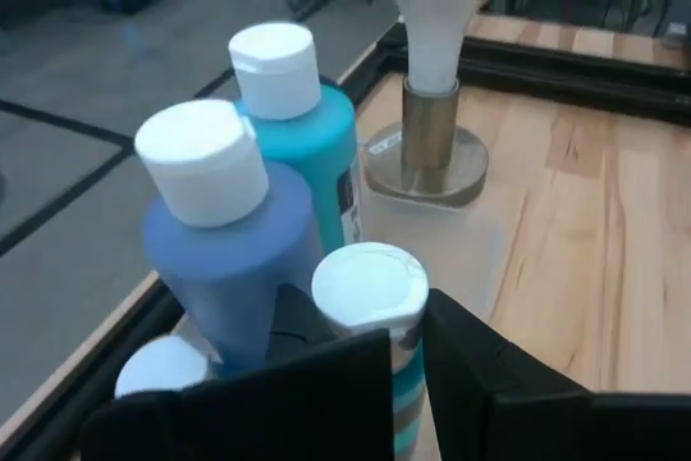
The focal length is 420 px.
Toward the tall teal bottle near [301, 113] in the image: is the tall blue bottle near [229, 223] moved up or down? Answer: up
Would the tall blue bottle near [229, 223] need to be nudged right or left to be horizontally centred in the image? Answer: right
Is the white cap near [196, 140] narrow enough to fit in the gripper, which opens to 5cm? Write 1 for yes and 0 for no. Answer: 1
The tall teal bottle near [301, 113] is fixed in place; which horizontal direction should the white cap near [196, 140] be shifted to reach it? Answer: right
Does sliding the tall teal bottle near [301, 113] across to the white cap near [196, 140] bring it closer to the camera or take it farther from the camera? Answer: closer
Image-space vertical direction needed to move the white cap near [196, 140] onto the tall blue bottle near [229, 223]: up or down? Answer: down
